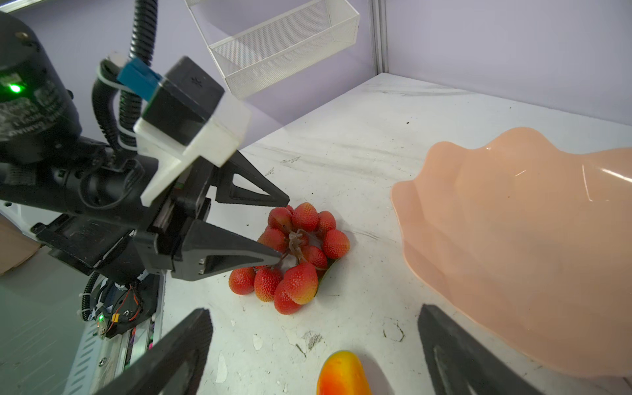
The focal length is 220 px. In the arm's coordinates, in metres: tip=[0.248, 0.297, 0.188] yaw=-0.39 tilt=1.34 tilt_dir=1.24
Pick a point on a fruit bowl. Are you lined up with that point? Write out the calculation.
Fruit bowl: pixel (514, 213)
Spot straight below the gripper: (354, 389)
Error right in the image ≈ 0.214 m
Error up in the image ≈ 0.147 m
Image right, in the arm's axes = (cos(yaw), sin(yaw)) = (cos(-0.39), sin(-0.39)) = (0.925, -0.380)
Image up, in the arm's axes = (-sin(yaw), cos(yaw)) = (0.380, 0.925)
Move = error right × image right + error up × image up = 0.214 × (0.925, -0.380) + 0.147 × (0.380, 0.925) = (0.254, 0.055) m
Target = tip + move = (0.248, 0.297) + (0.254, 0.055) = (0.502, 0.352) m
Length of the move = √(0.254² + 0.055²) = 0.260 m
Lined up (within 0.02 m)? 0.260 ≥ 0.02, so no
